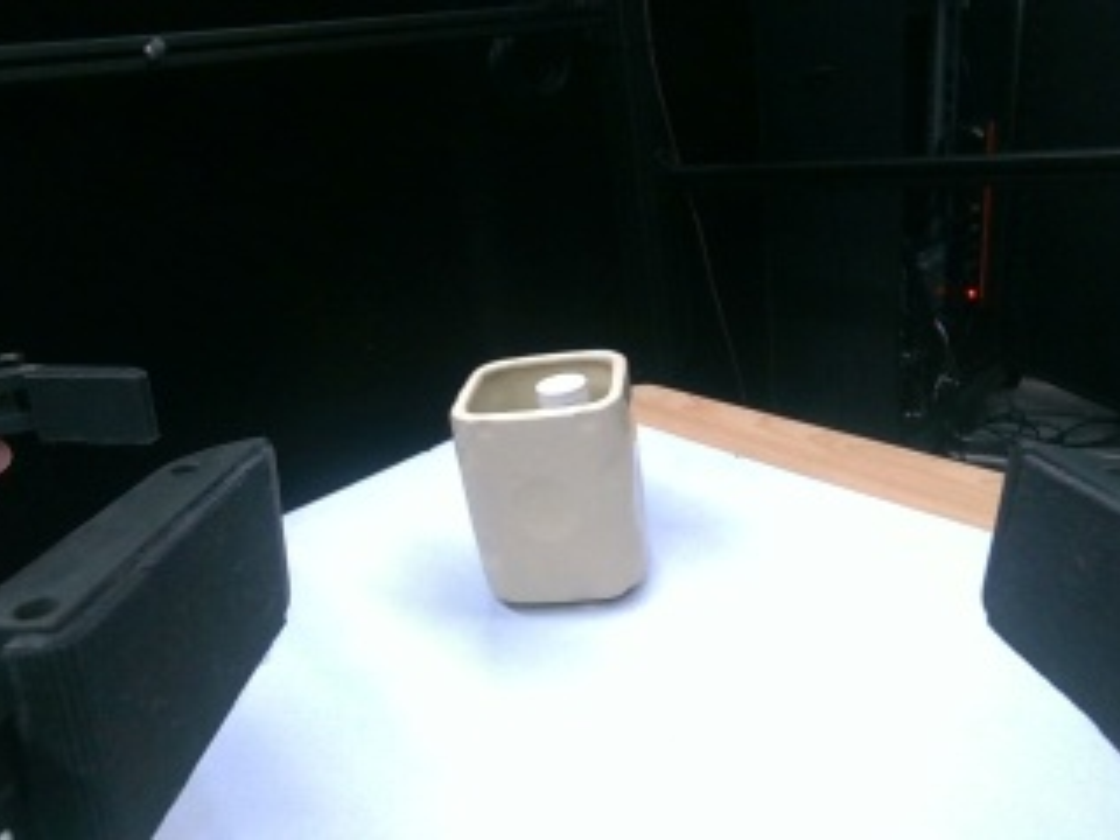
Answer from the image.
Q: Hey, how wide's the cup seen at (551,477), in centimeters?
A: 8.3 centimeters
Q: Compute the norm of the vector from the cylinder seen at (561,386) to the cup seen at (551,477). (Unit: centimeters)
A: 5.7 centimeters
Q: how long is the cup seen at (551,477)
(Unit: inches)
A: 5.2 inches
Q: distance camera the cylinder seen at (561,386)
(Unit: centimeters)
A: 38.6 centimeters
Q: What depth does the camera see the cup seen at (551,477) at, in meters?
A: 0.350 meters
